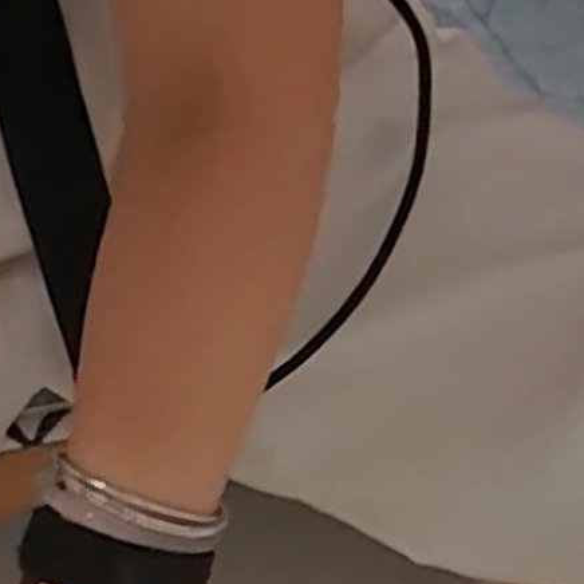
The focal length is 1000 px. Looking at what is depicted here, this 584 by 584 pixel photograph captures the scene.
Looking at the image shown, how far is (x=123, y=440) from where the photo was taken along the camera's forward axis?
0.976ft

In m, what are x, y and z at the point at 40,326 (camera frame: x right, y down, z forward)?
(-0.099, 0.014, 0.397)

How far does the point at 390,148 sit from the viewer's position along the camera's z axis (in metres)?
0.42

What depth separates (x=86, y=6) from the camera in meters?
0.35

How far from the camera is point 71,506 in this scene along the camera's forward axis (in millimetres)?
304

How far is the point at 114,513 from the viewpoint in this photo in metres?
0.30

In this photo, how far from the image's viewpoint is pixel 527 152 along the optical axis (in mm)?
422

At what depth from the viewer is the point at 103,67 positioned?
361mm

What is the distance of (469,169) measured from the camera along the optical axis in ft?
1.41

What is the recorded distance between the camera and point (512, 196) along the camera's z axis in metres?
0.42
